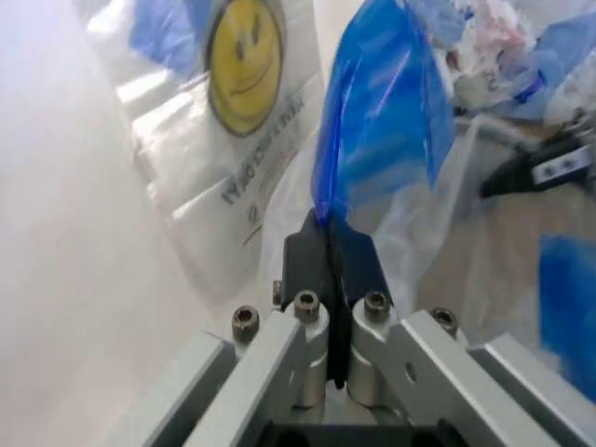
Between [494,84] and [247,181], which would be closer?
[247,181]

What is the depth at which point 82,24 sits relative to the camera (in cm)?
25.5

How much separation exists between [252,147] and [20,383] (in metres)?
0.284

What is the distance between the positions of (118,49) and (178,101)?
58mm

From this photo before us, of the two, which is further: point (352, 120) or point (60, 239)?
point (60, 239)

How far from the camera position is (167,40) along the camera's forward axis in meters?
0.285

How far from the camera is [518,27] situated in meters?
0.818

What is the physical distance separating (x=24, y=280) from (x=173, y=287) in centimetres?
14.0

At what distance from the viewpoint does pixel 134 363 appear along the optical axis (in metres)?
0.353

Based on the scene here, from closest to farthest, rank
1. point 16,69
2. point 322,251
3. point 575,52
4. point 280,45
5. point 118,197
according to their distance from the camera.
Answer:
point 322,251 < point 16,69 < point 118,197 < point 280,45 < point 575,52

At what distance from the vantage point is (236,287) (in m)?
0.383

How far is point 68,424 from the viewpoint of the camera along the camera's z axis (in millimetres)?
311

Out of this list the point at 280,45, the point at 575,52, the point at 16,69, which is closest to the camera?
the point at 16,69

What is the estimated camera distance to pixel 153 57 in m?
0.285

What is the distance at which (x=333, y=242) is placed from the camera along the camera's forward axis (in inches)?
4.71

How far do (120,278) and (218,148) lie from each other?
0.483ft

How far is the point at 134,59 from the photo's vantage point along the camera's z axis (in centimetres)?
27.9

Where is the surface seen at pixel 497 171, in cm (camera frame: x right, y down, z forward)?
(15.5, -3.1, 23.2)

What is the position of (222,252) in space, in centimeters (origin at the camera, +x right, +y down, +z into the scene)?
(-8.6, 2.4, 35.2)

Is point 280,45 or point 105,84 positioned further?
point 280,45

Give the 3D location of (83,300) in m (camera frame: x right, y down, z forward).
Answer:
(-0.211, 0.056, 0.299)

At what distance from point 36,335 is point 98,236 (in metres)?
0.083

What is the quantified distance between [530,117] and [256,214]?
31.48 inches
